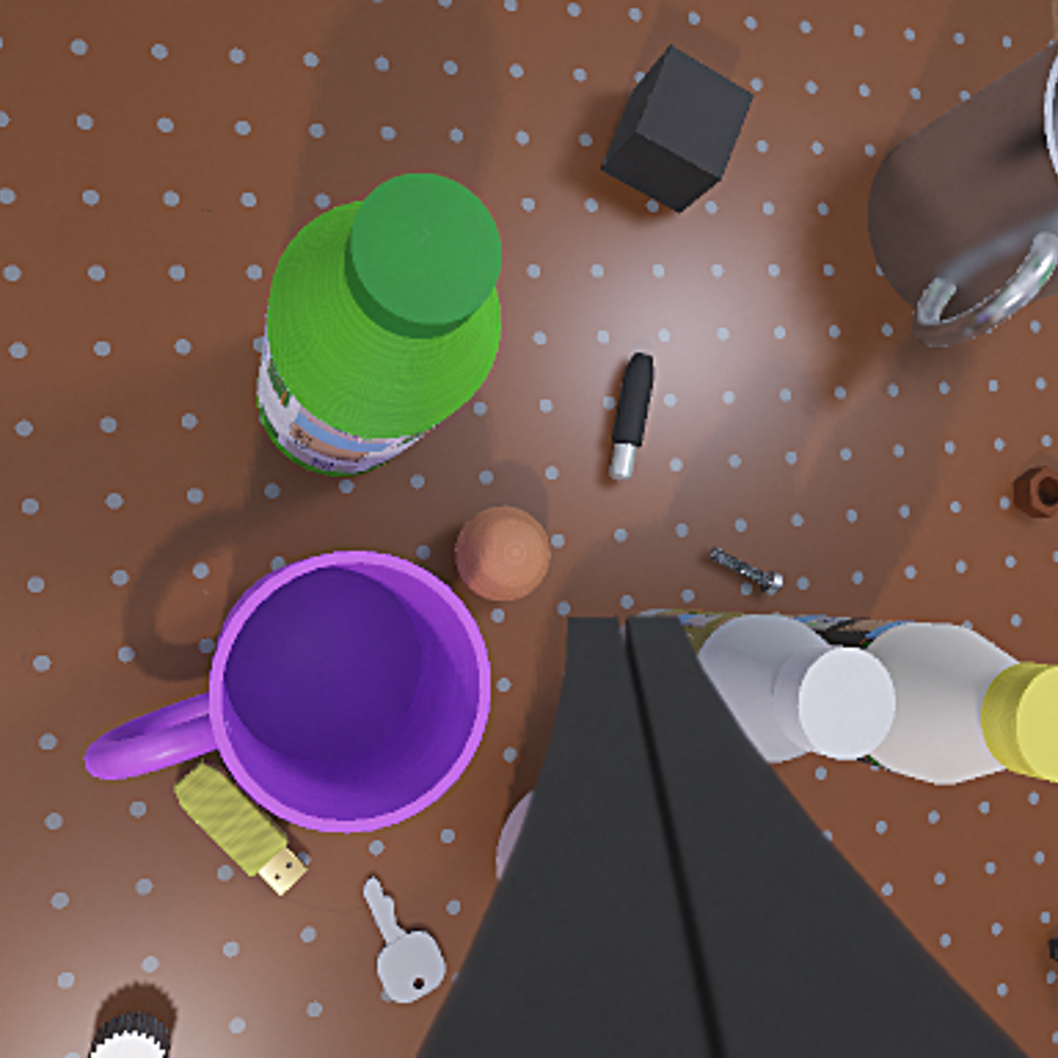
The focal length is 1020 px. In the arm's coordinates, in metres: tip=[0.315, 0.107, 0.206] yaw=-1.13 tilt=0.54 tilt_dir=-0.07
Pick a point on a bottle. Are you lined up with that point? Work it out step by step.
Bottle: at (367, 365)
Where the gripper would land: (364, 608)
Error right in the image ~ -0.016 m
Error up in the image ~ 0.058 m
Image right, in the arm's axes = (cos(yaw), sin(yaw)) = (cos(-1.13), sin(-1.13)) = (0.427, -0.904)
Image up, in the arm's axes = (-sin(yaw), cos(yaw)) = (0.904, 0.427)
Move = error right * image right + error up * image up = -0.016 * (0.427, -0.904) + 0.058 * (0.904, 0.427) = (0.046, 0.039) m
Target = tip + move = (0.315, 0.107) + (0.046, 0.039) = (0.361, 0.146) m
Length of the move = sqrt(0.046**2 + 0.039**2) = 0.060 m
Lined up (within 0.02 m)? 0.060 >= 0.02, so no
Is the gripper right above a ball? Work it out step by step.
Ball: at (502, 552)
Where the gripper would land: (364, 608)
Error right in the image ~ 0.043 m
Error up in the image ~ 0.018 m
Image right, in the arm's axes = (cos(yaw), sin(yaw)) = (cos(-1.13), sin(-1.13)) = (0.427, -0.904)
Image up, in the arm's axes = (-sin(yaw), cos(yaw)) = (0.904, 0.427)
Move = error right * image right + error up * image up = 0.043 * (0.427, -0.904) + 0.018 * (0.904, 0.427) = (0.035, -0.031) m
Target = tip + move = (0.315, 0.107) + (0.035, -0.031) = (0.350, 0.076) m
Length of the move = sqrt(0.035**2 + (-0.031)**2) = 0.047 m
Lined up (within 0.02 m)? 0.047 >= 0.02, so no
